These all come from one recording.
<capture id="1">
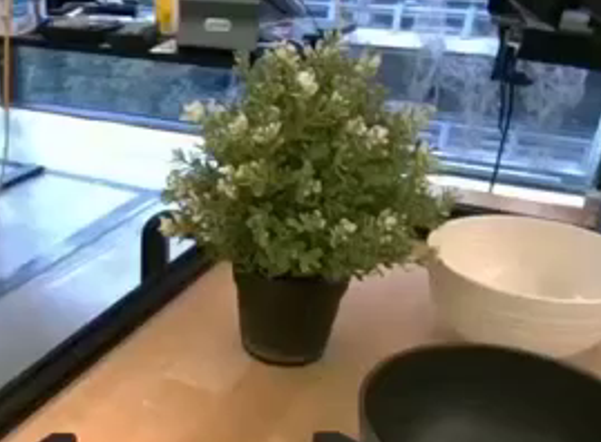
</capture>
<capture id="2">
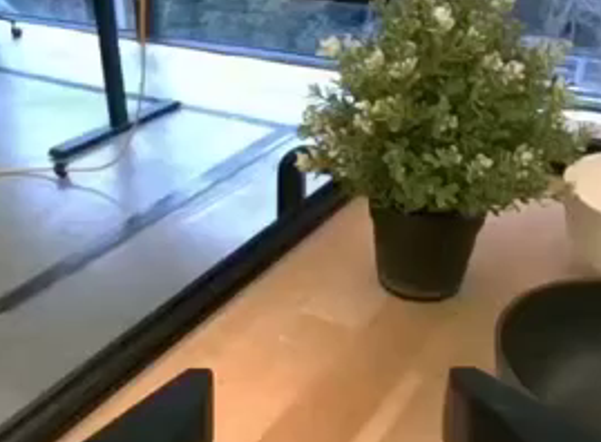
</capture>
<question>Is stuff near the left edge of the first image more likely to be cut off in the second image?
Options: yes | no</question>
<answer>no</answer>
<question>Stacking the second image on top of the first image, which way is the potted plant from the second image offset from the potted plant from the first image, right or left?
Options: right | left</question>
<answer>right</answer>
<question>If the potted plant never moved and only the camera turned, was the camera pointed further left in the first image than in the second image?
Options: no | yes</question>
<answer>no</answer>
